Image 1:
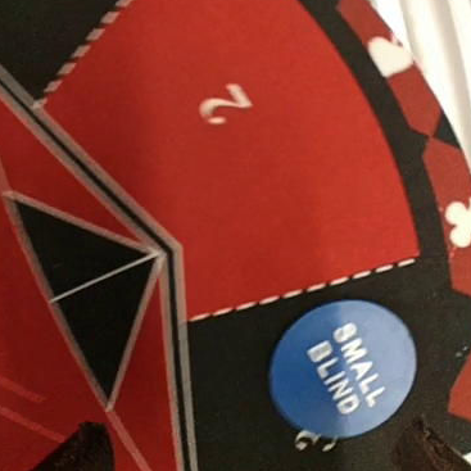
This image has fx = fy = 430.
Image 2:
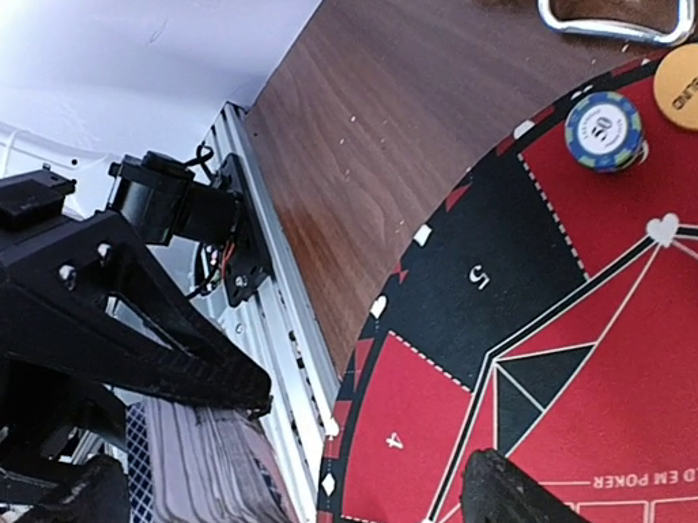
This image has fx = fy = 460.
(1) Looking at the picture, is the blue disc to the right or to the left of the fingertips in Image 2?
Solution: right
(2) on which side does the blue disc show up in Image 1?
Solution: right
